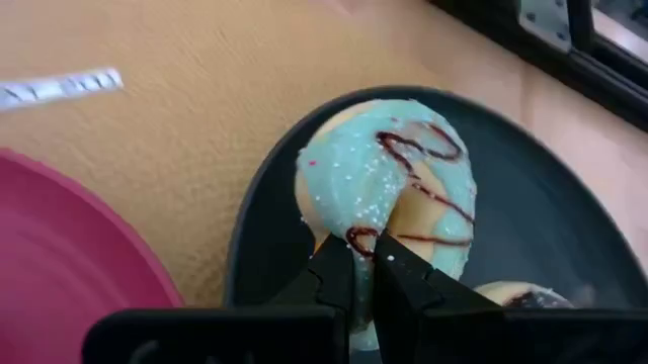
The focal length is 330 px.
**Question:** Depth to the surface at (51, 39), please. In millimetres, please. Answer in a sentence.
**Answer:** It's roughly 153 millimeters from the lens.

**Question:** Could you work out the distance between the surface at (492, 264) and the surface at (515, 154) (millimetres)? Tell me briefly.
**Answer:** ~78 millimeters

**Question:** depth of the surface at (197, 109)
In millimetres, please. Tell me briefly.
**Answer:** Approximately 161 millimeters.

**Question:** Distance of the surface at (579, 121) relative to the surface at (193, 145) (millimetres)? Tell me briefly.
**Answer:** Roughly 328 millimeters.

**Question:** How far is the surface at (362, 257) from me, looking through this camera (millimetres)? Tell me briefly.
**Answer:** Maybe 88 millimeters.

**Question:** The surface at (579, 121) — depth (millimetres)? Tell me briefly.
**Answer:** 296 millimeters from the camera.

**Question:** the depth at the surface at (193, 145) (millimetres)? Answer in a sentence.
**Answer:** Its depth is about 152 millimeters.

